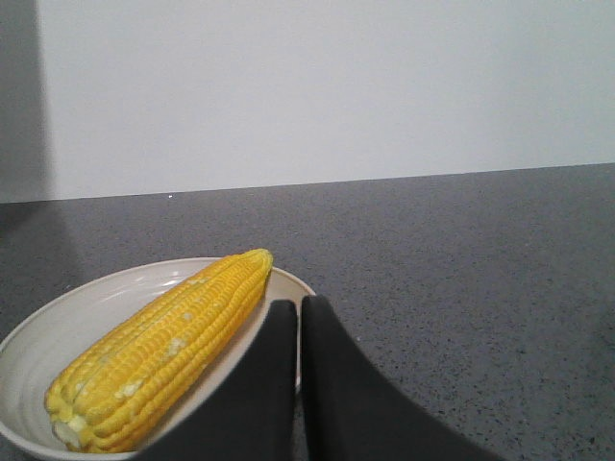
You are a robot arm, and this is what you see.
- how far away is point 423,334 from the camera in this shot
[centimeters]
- 31.2 cm.
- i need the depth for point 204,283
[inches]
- 12.0 in.
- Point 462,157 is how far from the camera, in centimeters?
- 66.5 cm.
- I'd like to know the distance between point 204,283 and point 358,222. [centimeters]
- 24.4 cm.
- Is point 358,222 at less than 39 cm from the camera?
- No.
